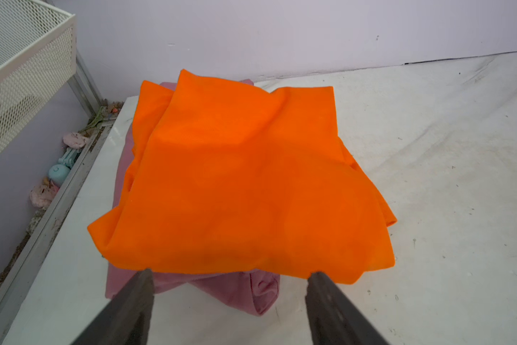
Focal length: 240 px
What is the remaining forward travel for the fingers to reach the dusty mauve-pink t-shirt at (230,290)?
1) 7.6 centimeters
2) 5.1 centimeters

1

From the wrist camera view, how far is the folded bright orange t-shirt at (240,179) from the fingertips?
1) 10.9 centimeters
2) 20.7 centimeters

1

For the hand to aim right at the dusty mauve-pink t-shirt at (230,290), up or down according to its camera?
1) up
2) down

2

Is the dusty mauve-pink t-shirt at (230,290) left or right of the gripper, and by how much, in cm?

0.3 centimeters to the left.

